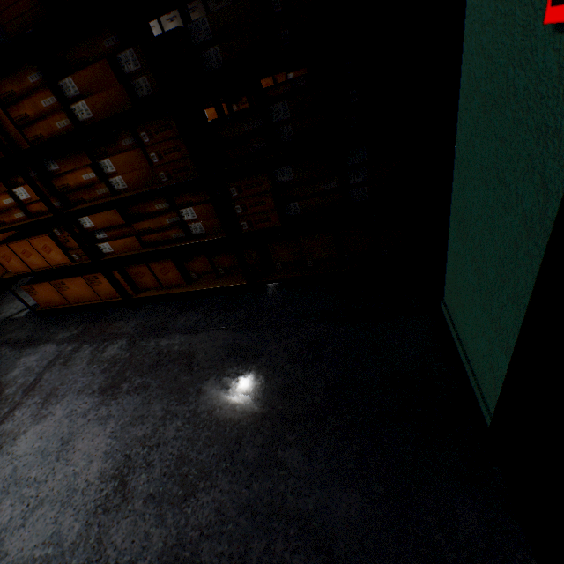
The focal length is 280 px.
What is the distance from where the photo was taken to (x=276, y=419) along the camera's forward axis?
139cm

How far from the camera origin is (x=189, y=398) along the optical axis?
1.63 meters

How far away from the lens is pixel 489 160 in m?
0.85

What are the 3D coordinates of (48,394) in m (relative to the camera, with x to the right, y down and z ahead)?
(-1.66, 0.80, 2.01)

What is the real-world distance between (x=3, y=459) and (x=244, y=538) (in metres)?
1.63

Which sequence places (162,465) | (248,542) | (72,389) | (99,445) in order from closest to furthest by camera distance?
1. (248,542)
2. (162,465)
3. (99,445)
4. (72,389)

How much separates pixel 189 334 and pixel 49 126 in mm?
1555

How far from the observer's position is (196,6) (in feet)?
9.11

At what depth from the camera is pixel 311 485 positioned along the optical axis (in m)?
1.14

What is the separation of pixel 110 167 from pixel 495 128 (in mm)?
2068

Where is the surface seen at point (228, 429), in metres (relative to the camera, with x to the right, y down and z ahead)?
(-0.27, 0.74, 1.42)

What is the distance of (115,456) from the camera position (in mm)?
1478

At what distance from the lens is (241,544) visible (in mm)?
1054

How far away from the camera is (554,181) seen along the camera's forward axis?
1.92 feet

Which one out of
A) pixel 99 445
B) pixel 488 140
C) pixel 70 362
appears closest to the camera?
pixel 488 140

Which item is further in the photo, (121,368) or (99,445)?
(121,368)

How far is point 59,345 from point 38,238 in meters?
0.93

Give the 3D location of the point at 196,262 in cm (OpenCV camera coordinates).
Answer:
(-70, -16, 231)

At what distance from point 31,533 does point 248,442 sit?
1.07 m

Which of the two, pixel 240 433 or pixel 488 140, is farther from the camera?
pixel 240 433

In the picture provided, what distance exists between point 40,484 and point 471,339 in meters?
2.25

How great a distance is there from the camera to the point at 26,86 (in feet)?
5.22

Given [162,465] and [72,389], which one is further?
[72,389]
